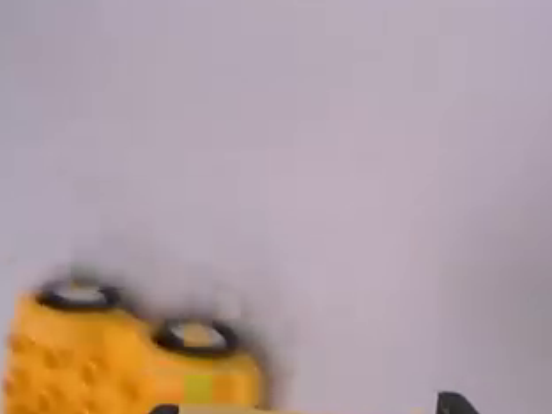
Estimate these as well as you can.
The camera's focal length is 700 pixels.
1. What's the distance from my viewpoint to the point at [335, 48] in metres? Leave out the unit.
0.213
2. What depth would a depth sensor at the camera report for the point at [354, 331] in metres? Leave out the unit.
0.216
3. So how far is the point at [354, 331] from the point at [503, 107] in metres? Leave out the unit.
0.081
